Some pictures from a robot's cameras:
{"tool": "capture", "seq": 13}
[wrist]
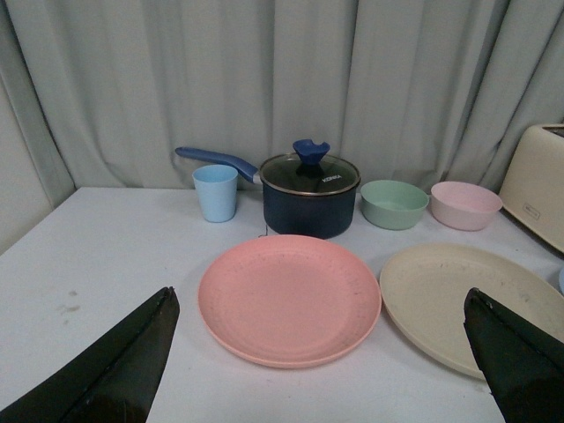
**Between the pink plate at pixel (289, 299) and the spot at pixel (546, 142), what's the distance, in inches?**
19.5

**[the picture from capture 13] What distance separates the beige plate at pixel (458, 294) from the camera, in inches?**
18.2

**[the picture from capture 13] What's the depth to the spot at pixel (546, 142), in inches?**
22.5

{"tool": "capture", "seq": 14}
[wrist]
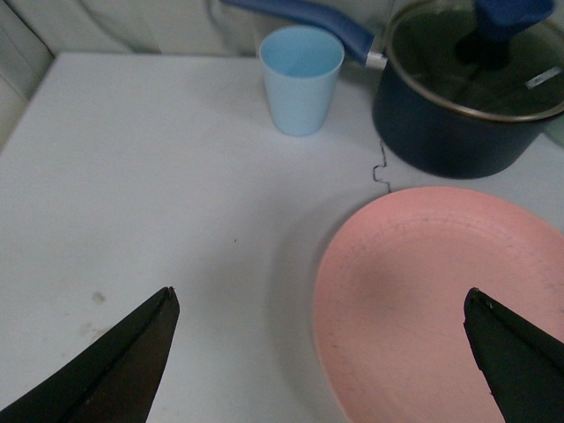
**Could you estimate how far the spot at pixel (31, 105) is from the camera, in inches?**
15.6

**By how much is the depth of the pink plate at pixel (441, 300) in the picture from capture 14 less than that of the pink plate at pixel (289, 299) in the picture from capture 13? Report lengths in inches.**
6.9

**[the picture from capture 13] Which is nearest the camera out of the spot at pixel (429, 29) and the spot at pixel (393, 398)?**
spot at pixel (393, 398)

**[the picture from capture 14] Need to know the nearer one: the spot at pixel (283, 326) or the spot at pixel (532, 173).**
spot at pixel (283, 326)

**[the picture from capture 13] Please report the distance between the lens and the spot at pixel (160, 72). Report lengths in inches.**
22.7

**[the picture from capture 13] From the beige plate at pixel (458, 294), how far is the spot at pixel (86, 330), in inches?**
18.5

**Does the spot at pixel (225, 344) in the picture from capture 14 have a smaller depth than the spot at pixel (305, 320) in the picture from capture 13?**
Yes.

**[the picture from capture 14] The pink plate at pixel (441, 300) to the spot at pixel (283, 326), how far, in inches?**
5.1

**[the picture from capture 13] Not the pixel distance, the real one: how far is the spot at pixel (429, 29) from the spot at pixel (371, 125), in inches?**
6.6

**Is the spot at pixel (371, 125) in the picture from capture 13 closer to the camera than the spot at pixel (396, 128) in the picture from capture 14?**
No.

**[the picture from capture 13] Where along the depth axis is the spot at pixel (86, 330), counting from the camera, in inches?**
16.3

